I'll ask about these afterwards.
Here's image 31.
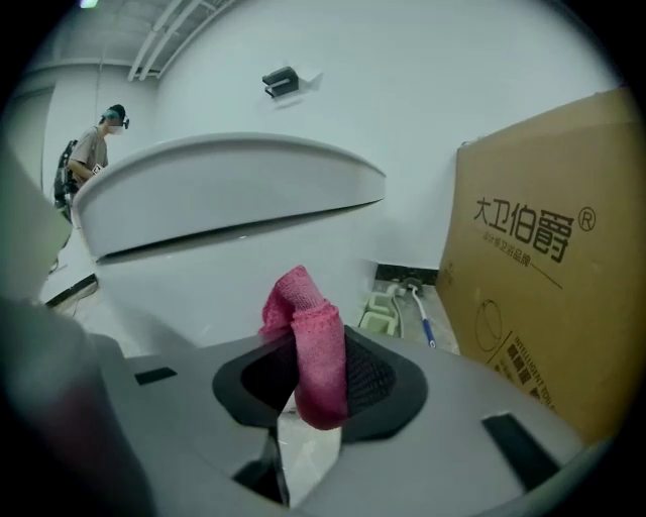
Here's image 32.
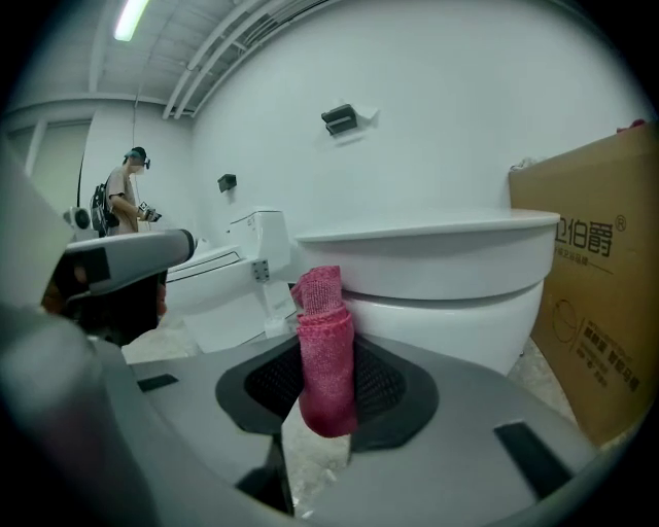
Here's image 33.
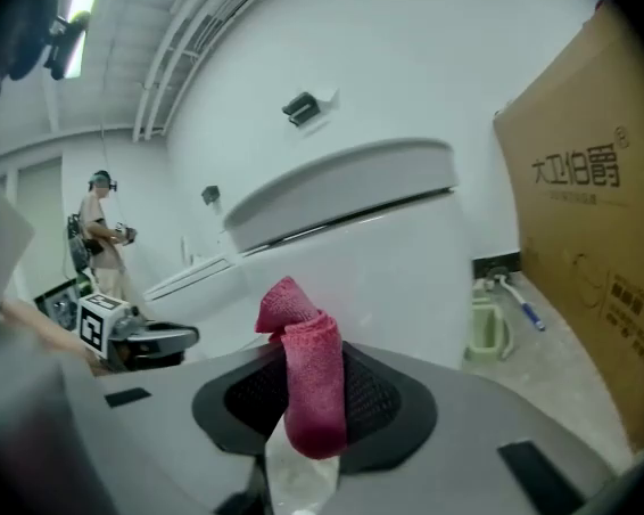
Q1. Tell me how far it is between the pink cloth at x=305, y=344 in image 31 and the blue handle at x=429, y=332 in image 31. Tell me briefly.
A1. approx 56.5 centimeters

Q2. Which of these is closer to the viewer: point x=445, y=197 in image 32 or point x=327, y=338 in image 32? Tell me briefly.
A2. Pretty sure it's point x=327, y=338 in image 32.

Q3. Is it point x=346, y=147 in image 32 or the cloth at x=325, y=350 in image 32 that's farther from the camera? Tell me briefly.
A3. Point x=346, y=147 in image 32, it's more distant.

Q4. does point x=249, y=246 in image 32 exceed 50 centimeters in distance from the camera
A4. yes

